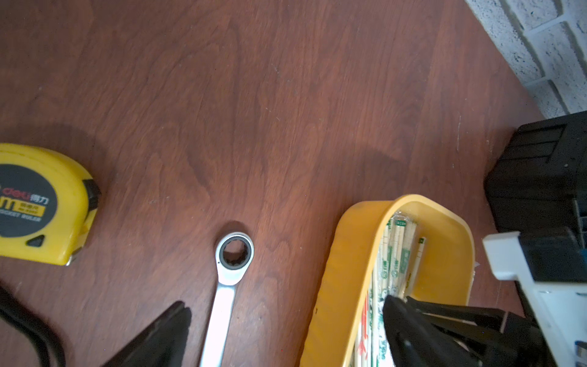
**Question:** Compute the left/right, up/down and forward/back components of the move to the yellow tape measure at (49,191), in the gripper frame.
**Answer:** left: 12.6 cm / up: 3.7 cm / forward: 3.2 cm

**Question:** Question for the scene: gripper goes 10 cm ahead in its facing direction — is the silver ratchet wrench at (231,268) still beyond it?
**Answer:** no

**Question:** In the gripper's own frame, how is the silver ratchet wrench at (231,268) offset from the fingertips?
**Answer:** left: 4.7 cm / down: 4.1 cm / forward: 5.7 cm

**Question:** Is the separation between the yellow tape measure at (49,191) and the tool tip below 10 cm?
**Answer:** no

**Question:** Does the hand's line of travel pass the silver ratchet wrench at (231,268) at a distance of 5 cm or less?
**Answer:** no

